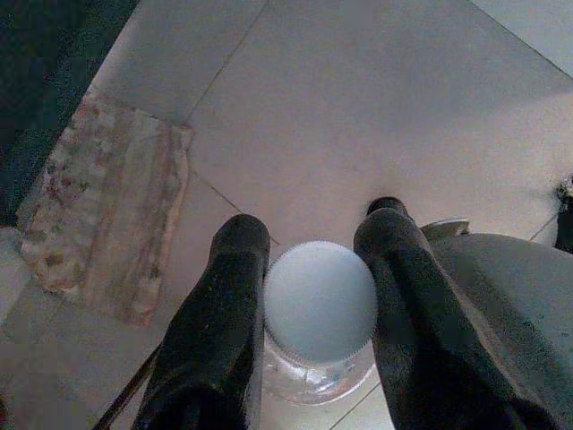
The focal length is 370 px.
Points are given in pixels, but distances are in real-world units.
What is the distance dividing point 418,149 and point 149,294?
1.804 feet

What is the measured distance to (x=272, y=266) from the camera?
83mm

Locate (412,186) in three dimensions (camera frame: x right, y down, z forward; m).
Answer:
(0.186, -0.043, 0.572)

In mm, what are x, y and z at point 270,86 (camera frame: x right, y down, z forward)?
(-37, -210, 600)

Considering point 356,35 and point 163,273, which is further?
point 163,273

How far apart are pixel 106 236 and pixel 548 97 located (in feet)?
2.53

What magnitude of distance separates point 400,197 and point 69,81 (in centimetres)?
59.2

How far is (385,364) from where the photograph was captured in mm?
79

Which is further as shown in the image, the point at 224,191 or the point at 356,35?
the point at 224,191

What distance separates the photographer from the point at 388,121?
0.57 meters

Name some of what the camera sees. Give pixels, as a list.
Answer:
- clear bottle (320, 309)

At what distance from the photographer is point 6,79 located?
1.769 feet

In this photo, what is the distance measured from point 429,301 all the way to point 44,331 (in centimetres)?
96.5

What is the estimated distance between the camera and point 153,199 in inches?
26.11

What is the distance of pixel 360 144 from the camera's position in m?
0.58

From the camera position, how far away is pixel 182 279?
0.69 meters

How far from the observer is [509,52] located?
20.58 inches

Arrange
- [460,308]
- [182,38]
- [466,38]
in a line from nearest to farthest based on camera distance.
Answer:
1. [460,308]
2. [466,38]
3. [182,38]
